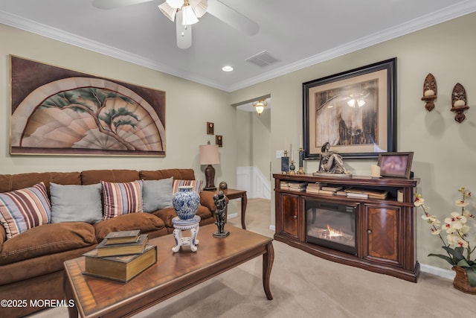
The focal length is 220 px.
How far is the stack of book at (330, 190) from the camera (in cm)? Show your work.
Edges: (320, 189), (341, 190)
Real size ≈ 24.7 cm
Size in the image = √((341 - 320)² + (190 - 189)²) = 21 px
Depth = focal length × real size / size in the image = 220 × 24.7 / 21 = 258.8 cm
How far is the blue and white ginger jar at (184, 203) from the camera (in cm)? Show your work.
Edges: (186, 186), (186, 220)
Real size ≈ 23.0 cm
Size in the image = 220 - 186 = 34 px
Depth = focal length × real size / size in the image = 220 × 23.0 / 34 = 148.8 cm
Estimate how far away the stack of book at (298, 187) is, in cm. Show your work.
Edges: (288, 185), (306, 185)
Real size ≈ 24.0 cm
Size in the image = 306 - 288 = 18 px
Depth = focal length × real size / size in the image = 220 × 24.0 / 18 = 293.3 cm
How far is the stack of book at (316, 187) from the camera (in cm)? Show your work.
Edges: (308, 183), (325, 185)
Real size ≈ 21.5 cm
Size in the image = √((325 - 308)² + (185 - 183)²) = 17 px
Depth = focal length × real size / size in the image = 220 × 21.5 / 17 = 278.2 cm
